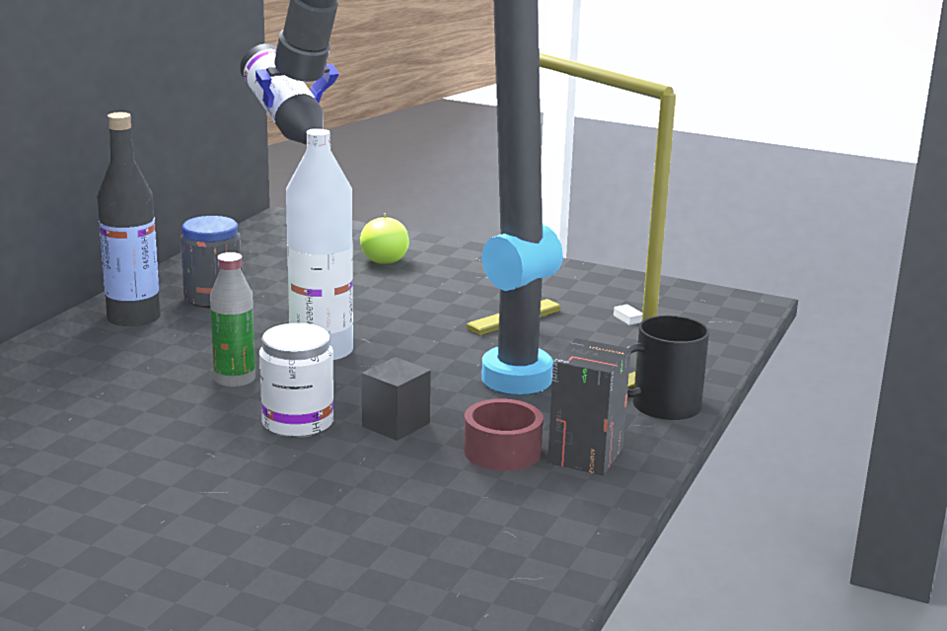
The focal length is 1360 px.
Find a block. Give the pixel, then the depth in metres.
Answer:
(396,398), 1.639 metres

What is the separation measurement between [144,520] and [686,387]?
683 mm

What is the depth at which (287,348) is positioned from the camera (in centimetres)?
161.4

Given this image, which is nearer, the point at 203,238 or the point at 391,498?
the point at 391,498

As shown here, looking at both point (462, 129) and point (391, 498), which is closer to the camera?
point (391, 498)

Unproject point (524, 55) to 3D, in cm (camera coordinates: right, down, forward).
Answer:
(6.1, -31.5, 164.7)

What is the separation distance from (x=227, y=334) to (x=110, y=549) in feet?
1.340

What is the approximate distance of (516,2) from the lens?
1.626 meters

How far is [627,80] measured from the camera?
67.77 inches

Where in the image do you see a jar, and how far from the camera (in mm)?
(204, 253), 1992 mm

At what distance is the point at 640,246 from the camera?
480.7 centimetres

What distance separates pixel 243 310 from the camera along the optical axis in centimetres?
175.3

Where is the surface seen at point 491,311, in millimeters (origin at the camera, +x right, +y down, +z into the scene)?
(28, -7, 2052)

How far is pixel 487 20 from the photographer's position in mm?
6886

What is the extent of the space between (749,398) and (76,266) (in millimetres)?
2157

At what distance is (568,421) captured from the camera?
1586 mm

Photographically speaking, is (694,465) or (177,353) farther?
(177,353)

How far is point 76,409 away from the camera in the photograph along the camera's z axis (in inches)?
67.41

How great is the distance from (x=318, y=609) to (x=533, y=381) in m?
0.542
